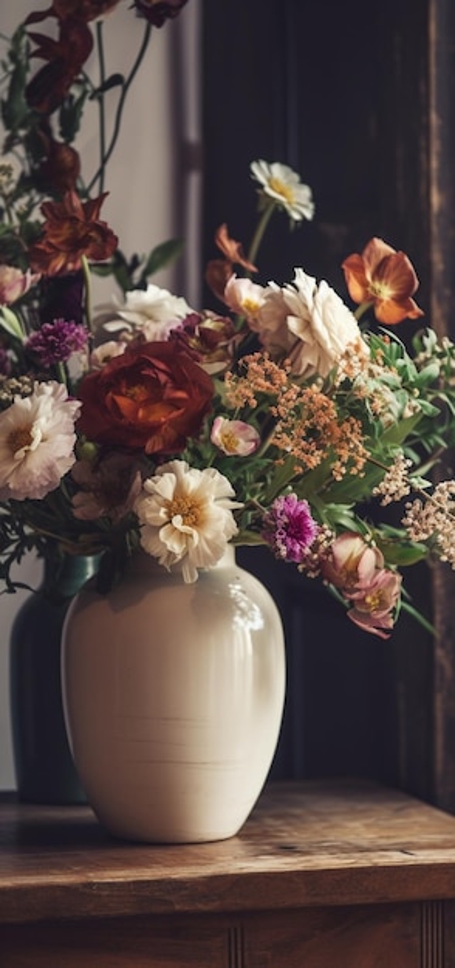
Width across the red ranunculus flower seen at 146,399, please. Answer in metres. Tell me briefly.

The red ranunculus flower seen at 146,399: about 0.09 m.

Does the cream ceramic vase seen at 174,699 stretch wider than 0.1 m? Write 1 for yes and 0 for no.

1

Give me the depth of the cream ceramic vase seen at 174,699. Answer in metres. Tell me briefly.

Approximately 1.60 m.

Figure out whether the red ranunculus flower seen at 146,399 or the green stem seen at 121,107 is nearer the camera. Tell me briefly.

It's the red ranunculus flower.

